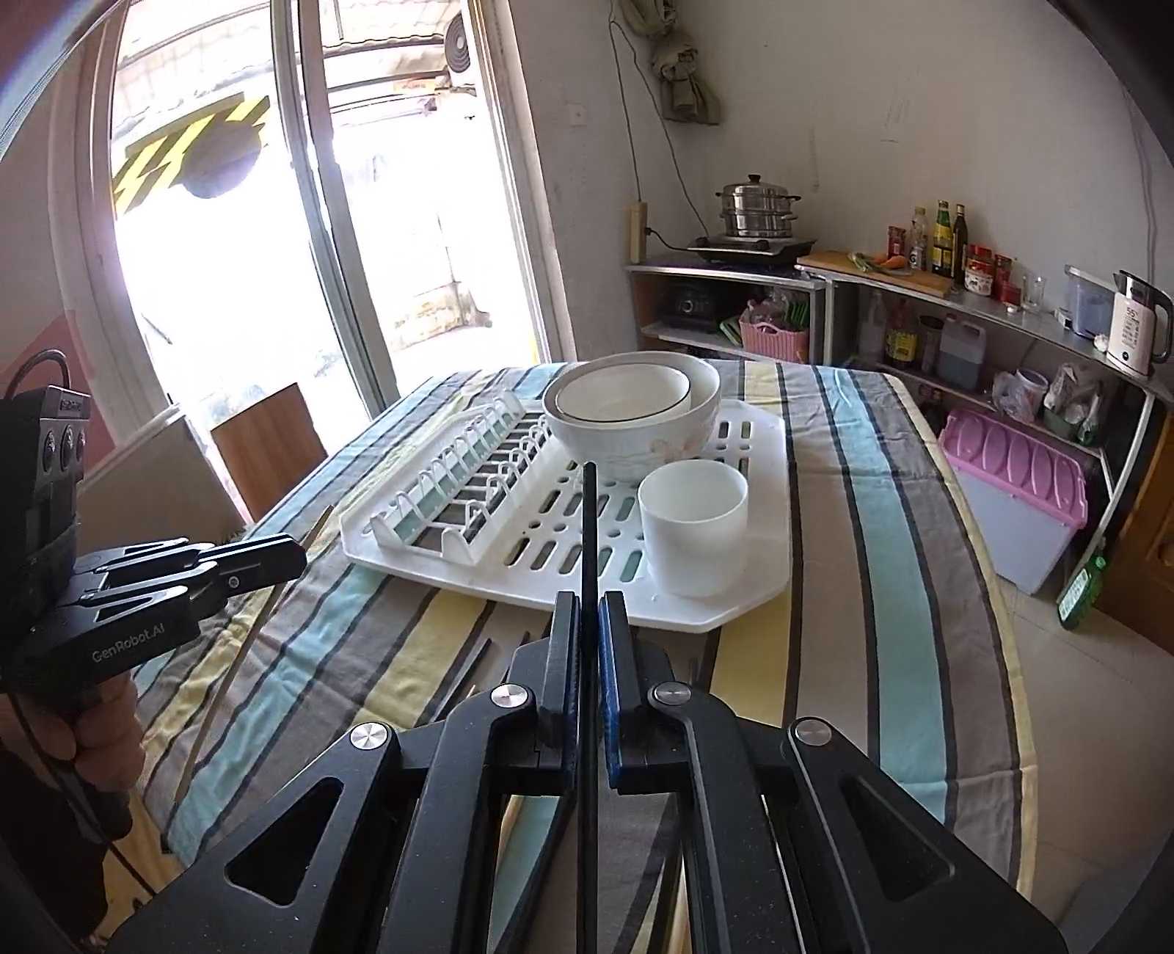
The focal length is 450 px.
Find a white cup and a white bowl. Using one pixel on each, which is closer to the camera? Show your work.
White cup: pixel (695, 505), depth ≈ 29.2 cm
White bowl: pixel (646, 392), depth ≈ 40.8 cm
Comparison: 29.2 < 40.8
Closer to the camera: white cup
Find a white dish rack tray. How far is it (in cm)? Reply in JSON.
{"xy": [478, 514], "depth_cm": 38.8}
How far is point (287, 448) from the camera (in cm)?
103.5
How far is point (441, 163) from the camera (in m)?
1.645
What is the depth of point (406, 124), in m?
1.442
